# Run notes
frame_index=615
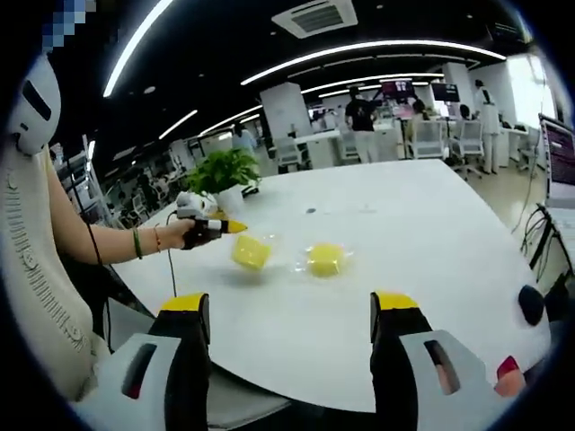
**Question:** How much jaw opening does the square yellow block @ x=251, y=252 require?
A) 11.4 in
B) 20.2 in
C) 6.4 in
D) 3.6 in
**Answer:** D

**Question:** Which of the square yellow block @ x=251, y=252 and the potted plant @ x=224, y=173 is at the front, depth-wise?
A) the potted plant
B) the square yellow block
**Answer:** B

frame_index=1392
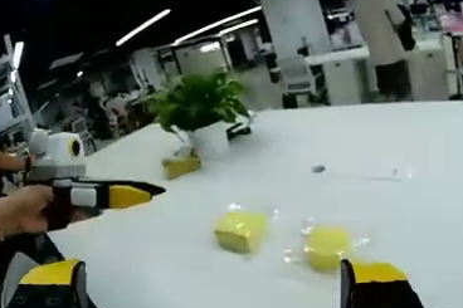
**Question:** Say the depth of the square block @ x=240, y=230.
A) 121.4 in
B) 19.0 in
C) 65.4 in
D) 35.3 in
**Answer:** B

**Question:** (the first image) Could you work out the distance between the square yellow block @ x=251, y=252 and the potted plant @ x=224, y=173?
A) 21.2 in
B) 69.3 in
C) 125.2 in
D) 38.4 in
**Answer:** A

